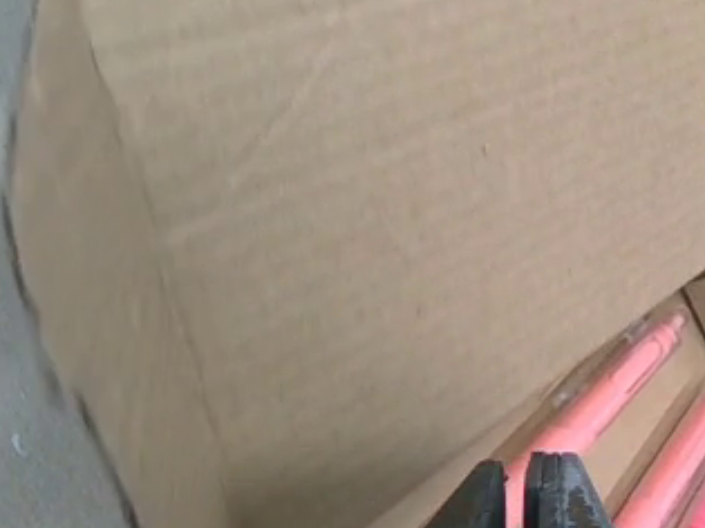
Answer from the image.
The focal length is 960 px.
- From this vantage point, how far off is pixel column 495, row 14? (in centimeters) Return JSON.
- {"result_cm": 14.3}
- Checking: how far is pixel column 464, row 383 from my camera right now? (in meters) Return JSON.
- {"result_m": 0.154}
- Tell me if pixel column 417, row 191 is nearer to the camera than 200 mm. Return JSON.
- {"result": true}
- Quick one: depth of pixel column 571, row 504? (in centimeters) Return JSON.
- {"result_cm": 11.4}
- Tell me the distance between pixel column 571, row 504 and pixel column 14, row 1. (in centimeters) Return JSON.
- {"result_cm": 14.6}
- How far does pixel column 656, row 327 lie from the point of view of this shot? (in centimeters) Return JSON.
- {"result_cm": 25.5}
